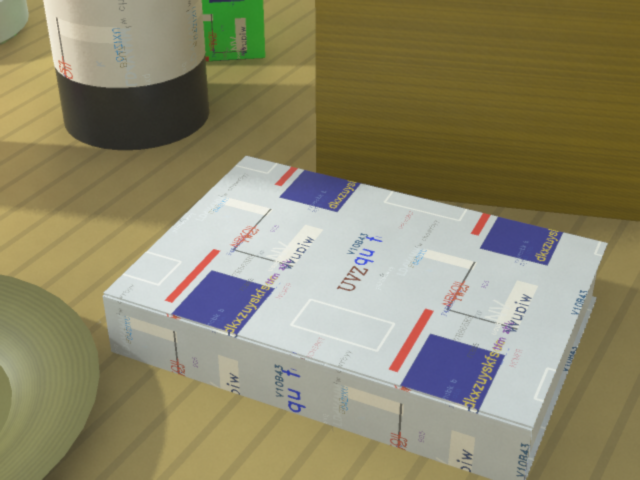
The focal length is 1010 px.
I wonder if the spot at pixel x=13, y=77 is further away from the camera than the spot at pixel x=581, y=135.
Yep.
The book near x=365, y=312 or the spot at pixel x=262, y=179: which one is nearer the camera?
book near x=365, y=312
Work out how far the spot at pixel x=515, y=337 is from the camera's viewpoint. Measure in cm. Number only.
39.8
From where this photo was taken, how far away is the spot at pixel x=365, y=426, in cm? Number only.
39.4
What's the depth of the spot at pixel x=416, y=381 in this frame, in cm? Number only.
37.8
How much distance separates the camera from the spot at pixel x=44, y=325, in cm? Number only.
43.5
